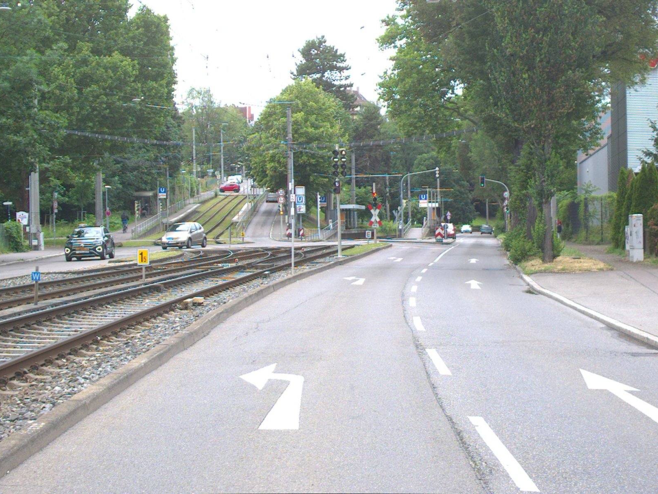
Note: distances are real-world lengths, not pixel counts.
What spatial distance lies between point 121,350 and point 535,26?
2835 cm

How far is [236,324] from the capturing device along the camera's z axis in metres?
20.7

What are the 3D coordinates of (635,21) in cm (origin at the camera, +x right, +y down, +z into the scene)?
(1011, -740, 4654)

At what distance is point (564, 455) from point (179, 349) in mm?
6988

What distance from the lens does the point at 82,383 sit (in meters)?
12.8

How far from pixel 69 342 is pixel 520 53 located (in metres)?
26.6

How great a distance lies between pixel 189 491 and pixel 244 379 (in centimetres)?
575

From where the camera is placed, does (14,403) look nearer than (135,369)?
Yes

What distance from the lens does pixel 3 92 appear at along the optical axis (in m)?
64.1

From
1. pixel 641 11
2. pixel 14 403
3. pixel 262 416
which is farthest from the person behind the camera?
pixel 641 11

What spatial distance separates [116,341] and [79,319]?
4688 millimetres

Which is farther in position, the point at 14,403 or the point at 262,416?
the point at 14,403

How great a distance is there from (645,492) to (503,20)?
44.1 metres

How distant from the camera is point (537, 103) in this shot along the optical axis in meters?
43.0

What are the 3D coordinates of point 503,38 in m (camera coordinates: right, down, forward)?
(6.20, -7.37, 50.08)

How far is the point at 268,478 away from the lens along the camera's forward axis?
830 centimetres

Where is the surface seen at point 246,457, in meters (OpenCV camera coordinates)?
(-0.53, 1.34, 9.05)

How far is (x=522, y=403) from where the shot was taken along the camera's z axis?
11.9 meters

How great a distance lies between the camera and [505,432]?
10.3 metres

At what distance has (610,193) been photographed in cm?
7833

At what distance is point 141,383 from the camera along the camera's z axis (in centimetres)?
1298

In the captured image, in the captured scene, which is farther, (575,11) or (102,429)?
(575,11)

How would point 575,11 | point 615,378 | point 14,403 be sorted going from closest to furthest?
point 14,403 < point 615,378 < point 575,11
